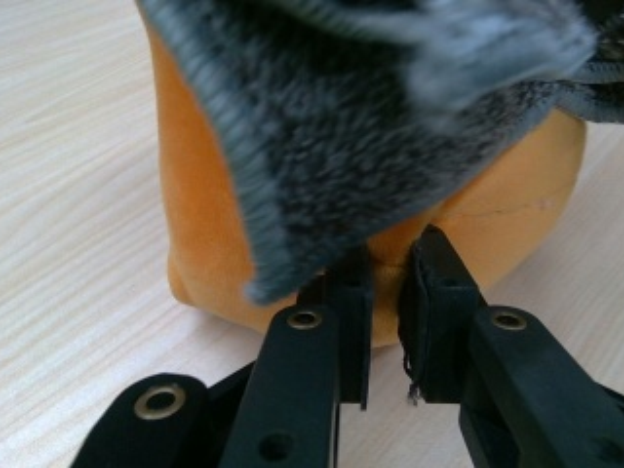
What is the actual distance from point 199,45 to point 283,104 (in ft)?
0.047

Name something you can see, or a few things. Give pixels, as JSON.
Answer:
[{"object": "soft orange rounded cushion", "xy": [213, 244]}]

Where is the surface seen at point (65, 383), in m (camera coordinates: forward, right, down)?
(0.156, -0.087, 0.053)

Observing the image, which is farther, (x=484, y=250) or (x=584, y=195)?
(x=584, y=195)

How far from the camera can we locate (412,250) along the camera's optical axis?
93 mm

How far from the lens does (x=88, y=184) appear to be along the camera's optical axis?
216 millimetres

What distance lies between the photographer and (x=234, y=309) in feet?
0.420

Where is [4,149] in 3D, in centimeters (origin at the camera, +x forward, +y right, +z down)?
(23.6, -16.2, -4.5)

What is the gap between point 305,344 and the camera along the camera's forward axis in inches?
2.66

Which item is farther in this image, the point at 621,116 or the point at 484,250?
the point at 484,250

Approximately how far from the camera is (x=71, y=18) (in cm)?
32.4

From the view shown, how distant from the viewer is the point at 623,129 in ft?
0.727

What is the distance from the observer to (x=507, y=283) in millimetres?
169

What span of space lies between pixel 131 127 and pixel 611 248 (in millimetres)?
249

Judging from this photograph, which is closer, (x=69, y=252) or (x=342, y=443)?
(x=342, y=443)

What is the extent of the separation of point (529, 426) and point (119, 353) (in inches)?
5.86

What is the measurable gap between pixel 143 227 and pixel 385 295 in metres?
0.139

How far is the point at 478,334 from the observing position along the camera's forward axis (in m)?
0.070
